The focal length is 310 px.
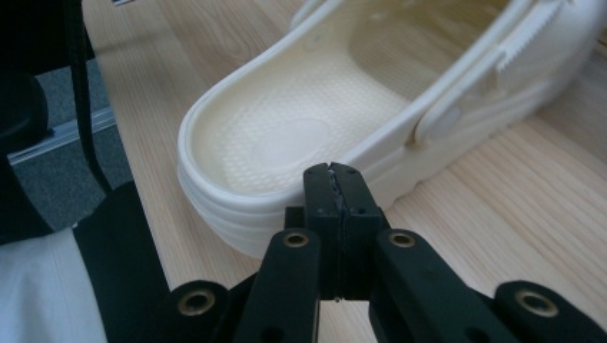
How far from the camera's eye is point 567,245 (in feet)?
0.483

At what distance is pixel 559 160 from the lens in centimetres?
17.3

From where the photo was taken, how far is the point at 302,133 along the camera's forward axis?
0.189 m

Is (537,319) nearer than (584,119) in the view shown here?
Yes

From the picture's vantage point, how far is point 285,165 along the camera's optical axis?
17.7cm

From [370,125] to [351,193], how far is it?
11.3 centimetres

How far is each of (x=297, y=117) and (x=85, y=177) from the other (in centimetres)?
87.9

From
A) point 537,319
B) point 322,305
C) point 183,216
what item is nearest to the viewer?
point 537,319

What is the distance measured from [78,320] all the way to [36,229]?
13.6 cm

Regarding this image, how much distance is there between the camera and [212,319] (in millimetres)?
52

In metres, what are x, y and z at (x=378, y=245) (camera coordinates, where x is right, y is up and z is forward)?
(0.017, -0.017, 0.070)

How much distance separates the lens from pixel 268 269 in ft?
0.202

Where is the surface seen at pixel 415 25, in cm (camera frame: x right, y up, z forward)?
(8.6, 11.2, 23.7)

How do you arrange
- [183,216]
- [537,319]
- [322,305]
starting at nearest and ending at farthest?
[537,319] → [322,305] → [183,216]

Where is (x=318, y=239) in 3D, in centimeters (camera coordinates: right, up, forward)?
(0.4, -1.6, 7.1)

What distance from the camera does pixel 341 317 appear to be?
13.4 centimetres

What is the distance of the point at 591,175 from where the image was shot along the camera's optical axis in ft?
0.549

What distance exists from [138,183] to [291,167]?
0.089 m

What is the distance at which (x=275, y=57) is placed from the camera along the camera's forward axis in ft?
0.649

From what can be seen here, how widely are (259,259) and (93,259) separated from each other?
6.07 inches

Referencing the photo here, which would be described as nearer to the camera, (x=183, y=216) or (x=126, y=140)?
(x=183, y=216)

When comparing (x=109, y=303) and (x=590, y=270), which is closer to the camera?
(x=590, y=270)

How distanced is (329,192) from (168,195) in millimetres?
118
